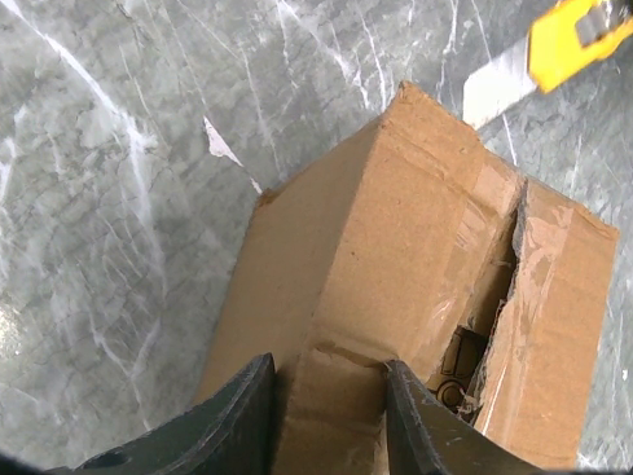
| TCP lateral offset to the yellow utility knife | 8.1 cm to the right |
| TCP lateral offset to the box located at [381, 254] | 1.4 cm to the right |
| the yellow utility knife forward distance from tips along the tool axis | 9.6 cm |
